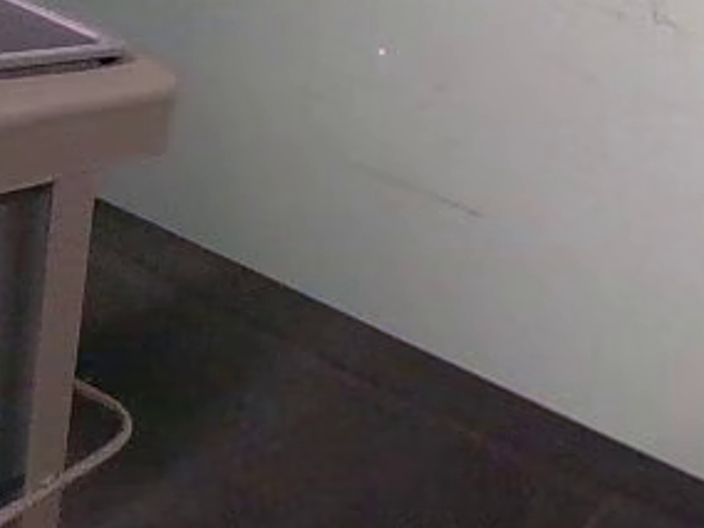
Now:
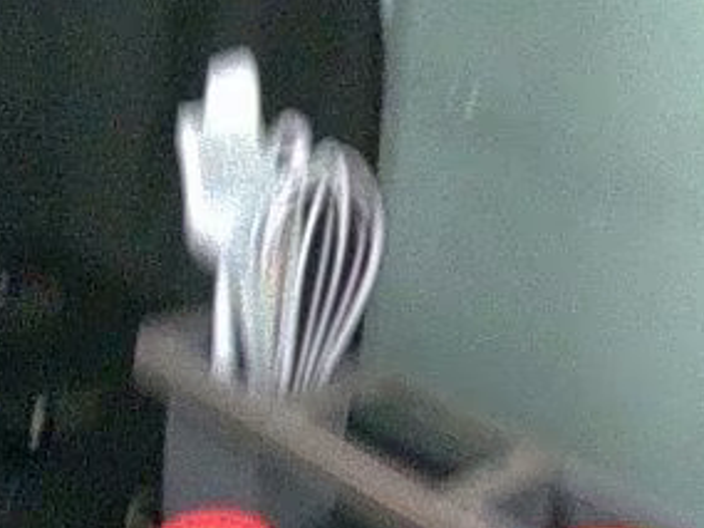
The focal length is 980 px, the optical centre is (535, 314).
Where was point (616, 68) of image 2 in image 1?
out of view
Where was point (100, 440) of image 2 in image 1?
out of view
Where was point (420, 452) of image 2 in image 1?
out of view
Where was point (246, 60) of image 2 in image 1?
out of view
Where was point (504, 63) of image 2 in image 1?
out of view
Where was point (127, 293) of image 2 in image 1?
out of view
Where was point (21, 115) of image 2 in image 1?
out of view
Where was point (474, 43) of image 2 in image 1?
out of view
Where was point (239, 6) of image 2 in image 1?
out of view
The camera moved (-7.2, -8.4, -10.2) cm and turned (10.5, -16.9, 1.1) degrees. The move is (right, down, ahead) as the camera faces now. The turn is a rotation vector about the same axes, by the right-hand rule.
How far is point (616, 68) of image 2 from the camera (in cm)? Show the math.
In image 1: out of view, so can't triangulate
Depth: about 86.2 cm
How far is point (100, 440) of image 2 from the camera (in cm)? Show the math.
In image 1: out of view, so can't triangulate
Depth: about 58.7 cm
